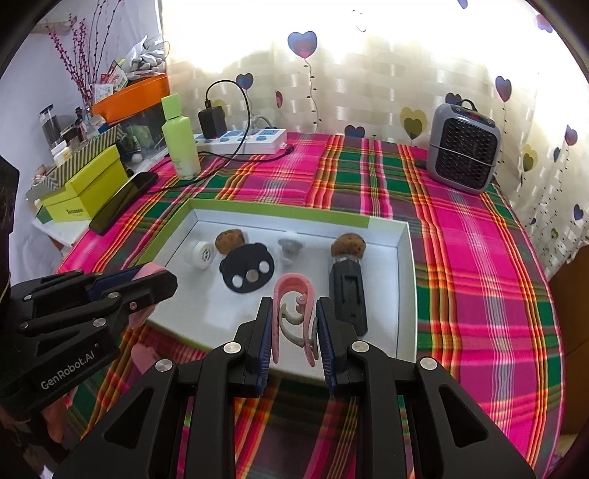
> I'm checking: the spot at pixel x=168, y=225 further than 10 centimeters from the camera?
yes
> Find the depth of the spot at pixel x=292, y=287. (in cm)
The spot at pixel x=292, y=287 sits about 12.2 centimeters away.
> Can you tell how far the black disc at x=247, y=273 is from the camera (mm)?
Maybe 181 millimeters.
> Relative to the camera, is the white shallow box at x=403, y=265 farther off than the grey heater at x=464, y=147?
no
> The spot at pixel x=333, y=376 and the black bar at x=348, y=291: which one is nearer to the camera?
The spot at pixel x=333, y=376 is the nearer one.
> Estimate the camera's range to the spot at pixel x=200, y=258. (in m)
0.203 meters from the camera.
